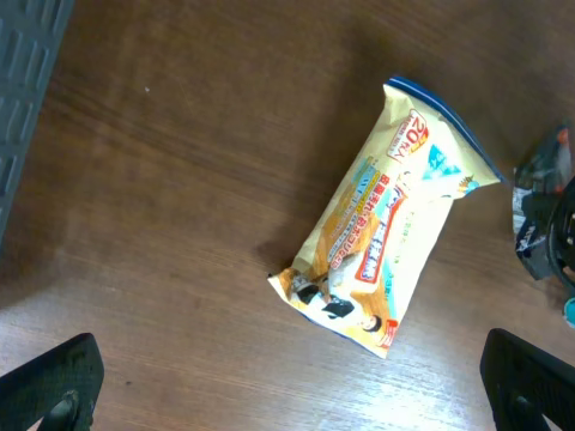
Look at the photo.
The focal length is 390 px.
From this vantage point, how far off is the spot at pixel (458, 145)? I need it in centimetres.
30.3

Could you check if the spot at pixel (62, 158) is closer to the camera than 10 centimeters? (Y/N)
N

The spot at pixel (361, 256) is how far from the camera? I need it in centimetres.
29.6

What depth does the camera see the spot at pixel (562, 347) at? I need it in centimetres.
40.4

Find the depth of the spot at pixel (332, 109). I need it in centimetres.
33.0

How far is the spot at pixel (562, 347) from the spot at pixel (458, 145)? I need it in centimetres.
27.2

What depth does the camera see the spot at pixel (286, 267) at? I need it in centimetres.
34.5

how far apart the spot at pixel (332, 109) and the spot at pixel (171, 150)
I need it in centimetres.
13.7

